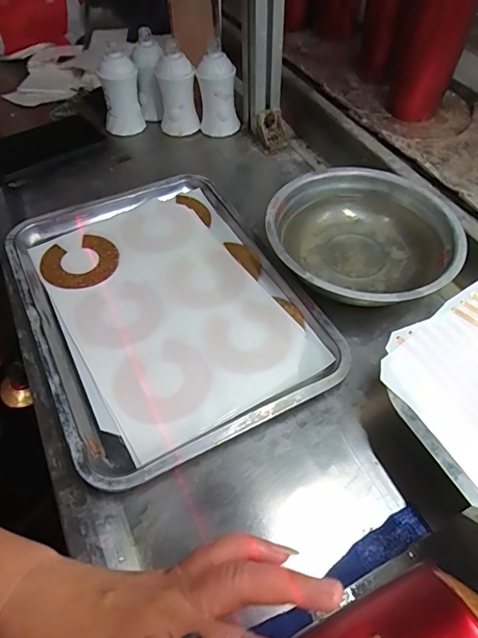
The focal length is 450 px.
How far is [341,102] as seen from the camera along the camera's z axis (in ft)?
2.283

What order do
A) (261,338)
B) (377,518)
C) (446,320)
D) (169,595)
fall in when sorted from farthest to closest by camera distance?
(261,338)
(446,320)
(377,518)
(169,595)

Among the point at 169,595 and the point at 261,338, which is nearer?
the point at 169,595

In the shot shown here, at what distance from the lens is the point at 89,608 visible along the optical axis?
0.716 feet

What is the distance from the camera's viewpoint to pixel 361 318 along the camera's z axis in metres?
0.451

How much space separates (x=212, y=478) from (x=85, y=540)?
4.02 inches

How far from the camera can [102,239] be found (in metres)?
0.529

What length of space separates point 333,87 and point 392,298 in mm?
466

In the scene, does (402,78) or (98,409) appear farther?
(402,78)

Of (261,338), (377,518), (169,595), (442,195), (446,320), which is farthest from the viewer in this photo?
(442,195)

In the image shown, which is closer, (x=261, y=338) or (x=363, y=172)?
(x=261, y=338)

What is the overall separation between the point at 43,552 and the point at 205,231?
14.73 inches

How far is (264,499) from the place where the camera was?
0.353m

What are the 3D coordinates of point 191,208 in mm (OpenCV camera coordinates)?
(-59, -139, 563)

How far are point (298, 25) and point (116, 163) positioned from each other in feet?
1.799

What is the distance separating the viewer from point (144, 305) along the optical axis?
1.524ft

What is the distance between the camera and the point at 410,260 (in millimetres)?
497

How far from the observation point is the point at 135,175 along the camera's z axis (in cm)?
65.4

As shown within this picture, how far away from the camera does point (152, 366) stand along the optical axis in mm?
422

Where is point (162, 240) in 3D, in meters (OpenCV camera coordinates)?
(-0.090, -0.092, 0.527)

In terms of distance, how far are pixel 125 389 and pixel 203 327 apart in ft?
0.323

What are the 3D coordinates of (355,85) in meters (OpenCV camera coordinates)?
(0.187, -0.375, 0.722)

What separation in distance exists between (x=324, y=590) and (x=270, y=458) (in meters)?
0.166
